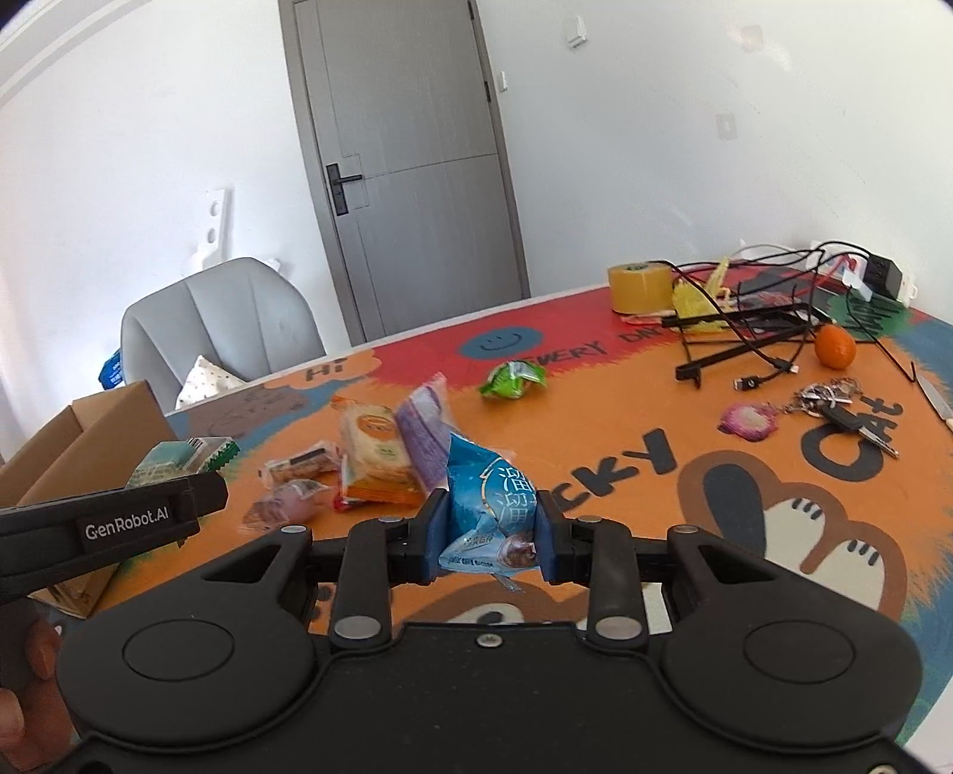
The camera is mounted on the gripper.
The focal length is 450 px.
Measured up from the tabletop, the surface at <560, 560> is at 10.2 cm.
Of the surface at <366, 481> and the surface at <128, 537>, the surface at <128, 537> is higher.
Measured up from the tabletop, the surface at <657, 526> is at 0.0 cm.
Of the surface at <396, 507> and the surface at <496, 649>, the surface at <396, 507> is lower.
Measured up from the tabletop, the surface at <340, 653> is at 12.8 cm.
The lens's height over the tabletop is 17.9 cm.
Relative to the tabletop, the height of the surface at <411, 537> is 10.8 cm.
